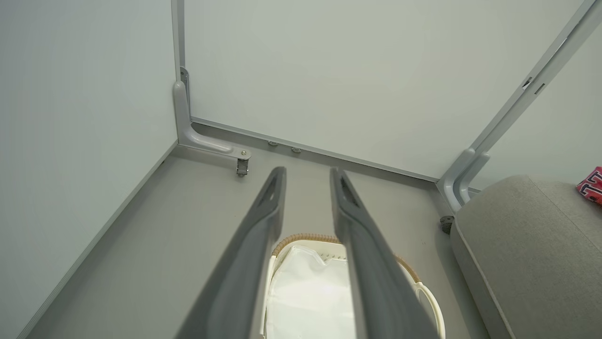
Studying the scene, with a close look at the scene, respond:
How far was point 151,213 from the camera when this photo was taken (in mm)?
557

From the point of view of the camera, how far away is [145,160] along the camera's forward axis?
1.680 feet

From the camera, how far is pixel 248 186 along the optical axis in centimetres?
70.1

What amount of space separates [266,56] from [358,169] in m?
0.528

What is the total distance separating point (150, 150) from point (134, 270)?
0.844 feet

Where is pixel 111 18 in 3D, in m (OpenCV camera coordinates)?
(-0.278, -0.209, 0.317)

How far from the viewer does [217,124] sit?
2.509 feet

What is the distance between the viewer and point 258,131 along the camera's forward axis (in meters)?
0.776

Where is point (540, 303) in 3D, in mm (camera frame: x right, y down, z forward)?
(448, 266, 398)

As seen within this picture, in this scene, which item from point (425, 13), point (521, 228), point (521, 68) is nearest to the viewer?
point (521, 228)

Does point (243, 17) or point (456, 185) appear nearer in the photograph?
point (243, 17)

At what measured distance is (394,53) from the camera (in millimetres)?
609

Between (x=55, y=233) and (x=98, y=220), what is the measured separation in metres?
0.090

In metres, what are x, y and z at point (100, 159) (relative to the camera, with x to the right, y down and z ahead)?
(-0.338, -0.003, 0.372)

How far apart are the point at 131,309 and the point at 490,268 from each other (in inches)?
29.90

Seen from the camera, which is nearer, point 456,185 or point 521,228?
point 521,228

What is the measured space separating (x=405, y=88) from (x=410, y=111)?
80mm

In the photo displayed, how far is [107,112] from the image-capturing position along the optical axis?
362mm

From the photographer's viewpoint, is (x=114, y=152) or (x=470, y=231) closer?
(x=114, y=152)

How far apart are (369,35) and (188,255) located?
2.261 feet

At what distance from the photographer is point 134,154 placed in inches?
18.33

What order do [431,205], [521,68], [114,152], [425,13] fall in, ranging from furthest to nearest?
1. [431,205]
2. [521,68]
3. [425,13]
4. [114,152]

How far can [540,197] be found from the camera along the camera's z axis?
47.5 centimetres
